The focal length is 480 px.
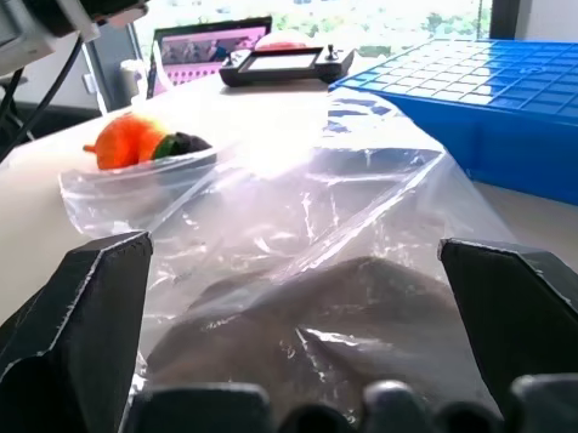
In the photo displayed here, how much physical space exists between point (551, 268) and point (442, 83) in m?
0.353

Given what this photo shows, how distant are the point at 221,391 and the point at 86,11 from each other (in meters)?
0.311

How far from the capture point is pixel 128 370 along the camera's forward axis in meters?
0.080

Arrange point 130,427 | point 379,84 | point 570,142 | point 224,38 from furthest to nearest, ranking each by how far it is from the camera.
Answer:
point 224,38, point 379,84, point 570,142, point 130,427

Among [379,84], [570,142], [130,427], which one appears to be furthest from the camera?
[379,84]

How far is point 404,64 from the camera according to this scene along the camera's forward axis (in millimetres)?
465

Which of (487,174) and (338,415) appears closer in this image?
(338,415)

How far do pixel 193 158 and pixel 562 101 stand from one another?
255mm

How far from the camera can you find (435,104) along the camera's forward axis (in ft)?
1.159

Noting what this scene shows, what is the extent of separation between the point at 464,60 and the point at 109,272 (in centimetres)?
44.2

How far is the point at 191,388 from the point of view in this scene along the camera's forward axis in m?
0.052

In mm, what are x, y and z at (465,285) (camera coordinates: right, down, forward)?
(34, 13, 94)

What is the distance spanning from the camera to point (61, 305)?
0.063 m

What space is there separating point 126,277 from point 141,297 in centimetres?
1.2

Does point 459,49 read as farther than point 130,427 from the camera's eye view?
Yes

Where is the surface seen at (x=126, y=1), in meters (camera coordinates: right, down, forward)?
(-0.102, -0.135, 0.296)

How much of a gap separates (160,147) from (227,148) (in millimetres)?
66

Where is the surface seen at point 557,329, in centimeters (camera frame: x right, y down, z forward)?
(3.7, 1.6, 6.8)

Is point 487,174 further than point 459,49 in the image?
No

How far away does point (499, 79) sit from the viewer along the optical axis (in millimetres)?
387

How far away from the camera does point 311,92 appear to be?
0.675 m

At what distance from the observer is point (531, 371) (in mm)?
73

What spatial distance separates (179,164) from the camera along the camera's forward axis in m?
0.344
